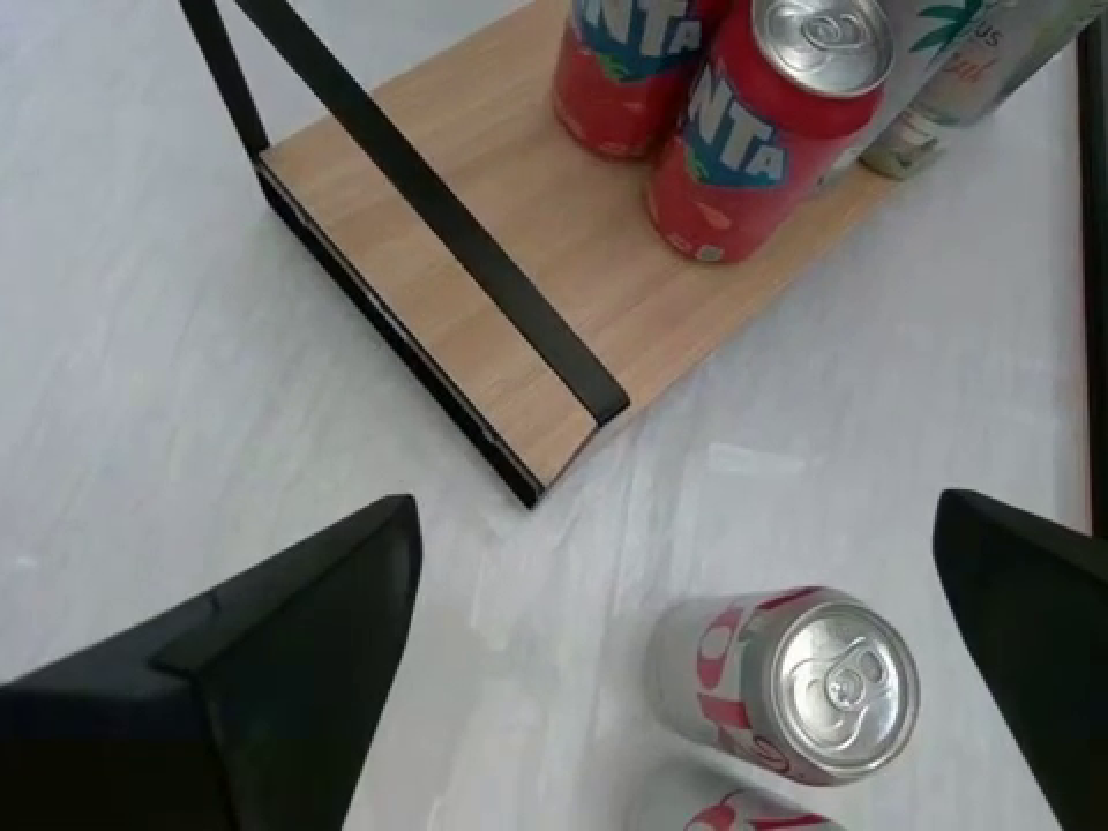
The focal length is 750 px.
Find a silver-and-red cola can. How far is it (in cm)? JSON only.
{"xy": [818, 682], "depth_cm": 24.6}
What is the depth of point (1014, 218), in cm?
47.7
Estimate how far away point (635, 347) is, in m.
0.340
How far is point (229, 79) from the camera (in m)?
0.276
